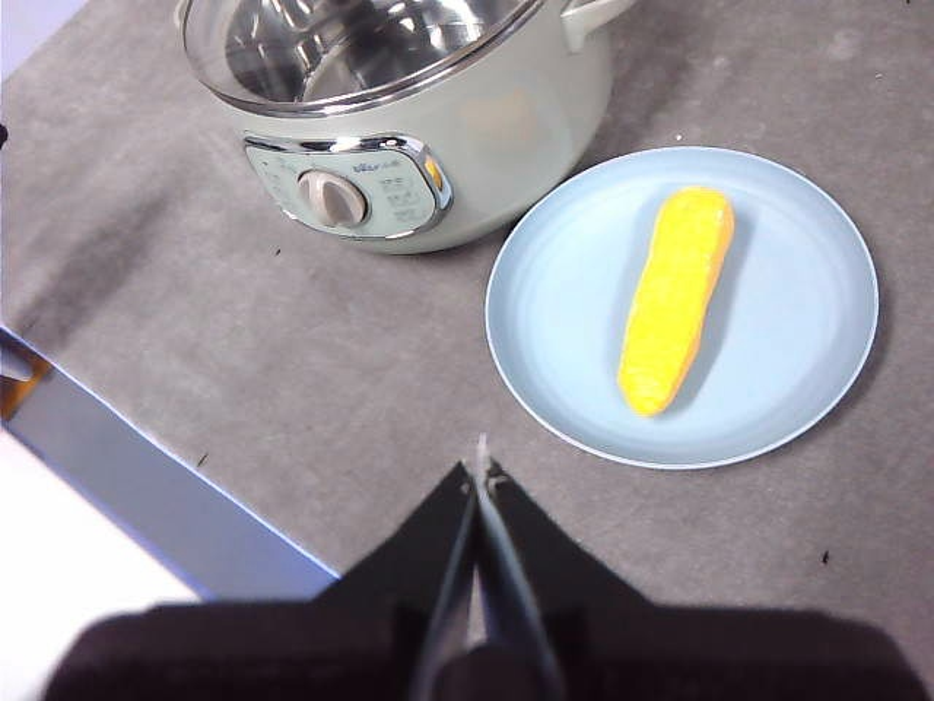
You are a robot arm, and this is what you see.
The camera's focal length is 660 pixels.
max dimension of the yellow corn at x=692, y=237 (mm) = 129
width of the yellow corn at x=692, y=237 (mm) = 37
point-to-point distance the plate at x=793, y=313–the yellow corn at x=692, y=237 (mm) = 67
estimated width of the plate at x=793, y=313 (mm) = 199
